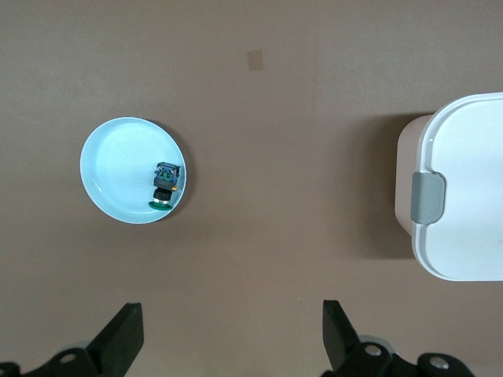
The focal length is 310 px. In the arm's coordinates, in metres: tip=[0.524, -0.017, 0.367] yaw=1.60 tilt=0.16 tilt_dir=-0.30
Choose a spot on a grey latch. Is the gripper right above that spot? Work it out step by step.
Grey latch: at (430, 197)
Going straight down, the gripper lands at: (259, 175)
Gap right in the image ≈ 0.212 m
Gap up in the image ≈ 0.001 m
Image right, in the arm's axes = (cos(yaw), sin(yaw)) = (cos(1.60), sin(1.60)) = (-0.029, 1.000)
Image up, in the arm's axes = (-sin(yaw), cos(yaw)) = (-1.000, -0.029)
Move = gap right × image right + gap up × image up = 0.212 × (-0.029, 1.000) + 0.001 × (-1.000, -0.029) = (-0.007, 0.212) m
Goal = tip + move = (0.524, -0.017) + (-0.007, 0.212) = (0.517, 0.195) m
Length of the move = √((-0.007)² + 0.212²) = 0.212 m
Lined up (within 0.02 m)? 0.212 ≥ 0.02, so no
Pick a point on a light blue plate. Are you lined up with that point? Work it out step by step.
Light blue plate: at (119, 168)
Going straight down, the gripper lands at: (259, 175)
Gap right in the image ≈ -0.247 m
Gap up in the image ≈ 0.016 m
Image right, in the arm's axes = (cos(yaw), sin(yaw)) = (cos(1.60), sin(1.60)) = (-0.029, 1.000)
Image up, in the arm's axes = (-sin(yaw), cos(yaw)) = (-1.000, -0.029)
Move = gap right × image right + gap up × image up = -0.247 × (-0.029, 1.000) + 0.016 × (-1.000, -0.029) = (-0.009, -0.247) m
Goal = tip + move = (0.524, -0.017) + (-0.009, -0.247) = (0.515, -0.264) m
Length of the move = √((-0.009)² + (-0.247)²) = 0.247 m
Lined up (within 0.02 m)? 0.247 ≥ 0.02, so no
